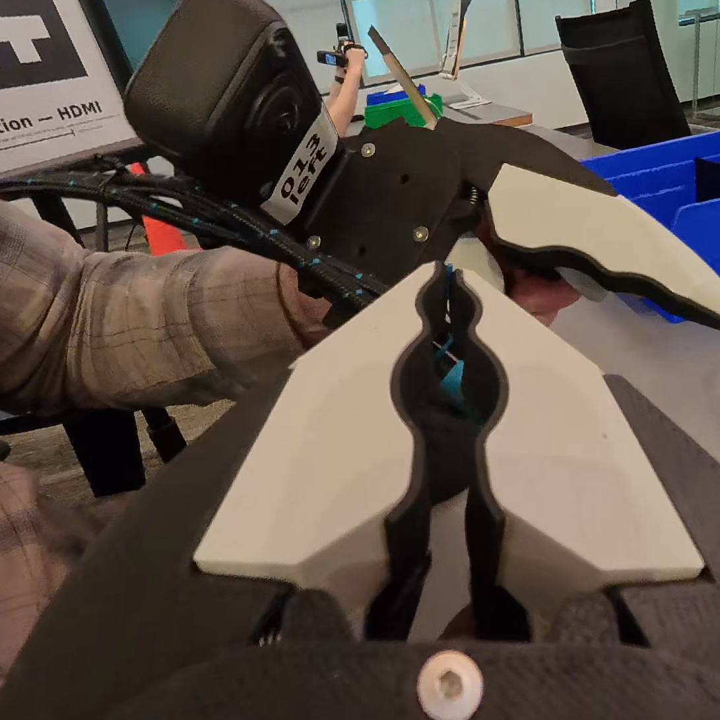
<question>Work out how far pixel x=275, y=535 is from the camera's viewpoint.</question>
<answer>2.8 inches</answer>
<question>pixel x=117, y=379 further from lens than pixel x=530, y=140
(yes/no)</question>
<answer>yes</answer>
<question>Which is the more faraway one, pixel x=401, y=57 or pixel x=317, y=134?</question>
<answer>pixel x=401, y=57</answer>
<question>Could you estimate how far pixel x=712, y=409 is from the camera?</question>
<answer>12.0 inches</answer>
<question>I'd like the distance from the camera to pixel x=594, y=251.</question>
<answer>6.1 inches</answer>
